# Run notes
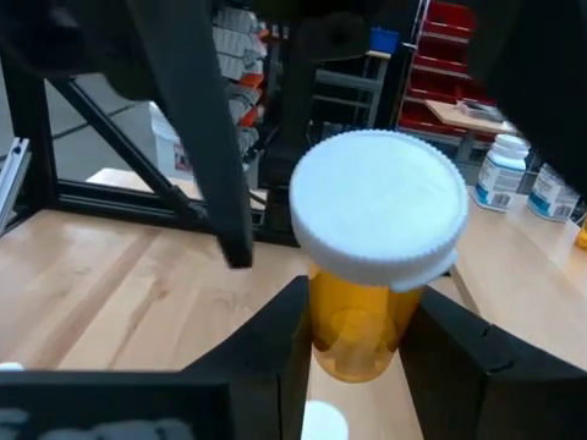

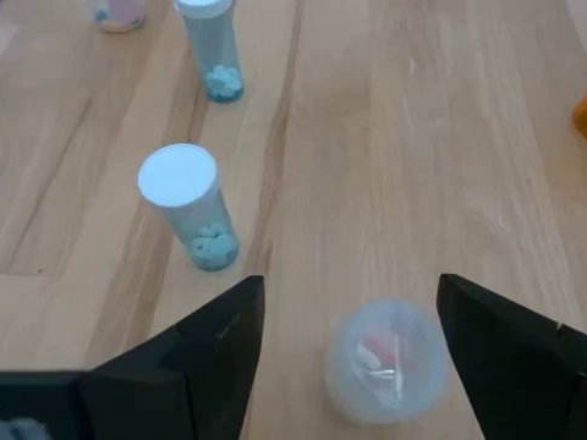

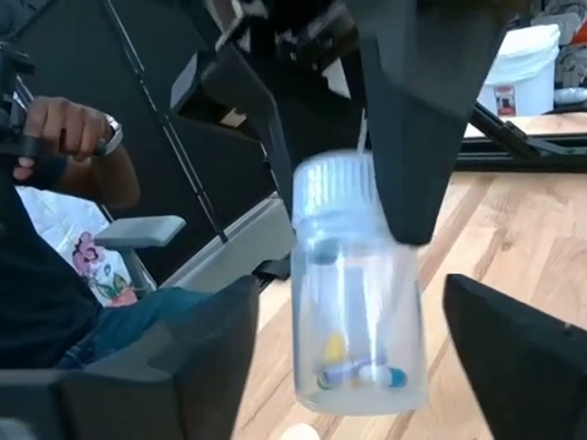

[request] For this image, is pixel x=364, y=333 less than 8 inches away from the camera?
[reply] yes
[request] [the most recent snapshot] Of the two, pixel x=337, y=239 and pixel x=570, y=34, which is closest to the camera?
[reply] pixel x=337, y=239
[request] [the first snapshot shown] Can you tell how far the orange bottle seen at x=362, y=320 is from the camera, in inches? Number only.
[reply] 2.9
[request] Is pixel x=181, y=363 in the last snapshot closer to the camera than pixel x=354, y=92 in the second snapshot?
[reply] yes
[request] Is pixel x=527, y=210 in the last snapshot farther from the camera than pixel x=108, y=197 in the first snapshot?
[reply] no
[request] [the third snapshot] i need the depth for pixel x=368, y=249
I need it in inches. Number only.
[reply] 3.6
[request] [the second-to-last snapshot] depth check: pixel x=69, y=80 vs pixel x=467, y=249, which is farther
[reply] pixel x=69, y=80
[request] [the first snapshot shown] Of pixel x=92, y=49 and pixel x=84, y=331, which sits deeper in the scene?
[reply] pixel x=84, y=331
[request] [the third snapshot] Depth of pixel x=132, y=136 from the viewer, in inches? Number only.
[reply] 79.0
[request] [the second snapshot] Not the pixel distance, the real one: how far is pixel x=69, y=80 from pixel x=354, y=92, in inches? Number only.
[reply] 6.8
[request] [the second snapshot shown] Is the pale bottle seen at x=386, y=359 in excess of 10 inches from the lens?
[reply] no
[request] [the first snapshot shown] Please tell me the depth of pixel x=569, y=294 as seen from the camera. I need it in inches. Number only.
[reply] 12.4
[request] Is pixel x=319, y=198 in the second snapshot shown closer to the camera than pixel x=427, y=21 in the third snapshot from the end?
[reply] yes
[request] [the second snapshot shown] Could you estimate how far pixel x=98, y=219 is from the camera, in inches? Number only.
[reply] 7.8
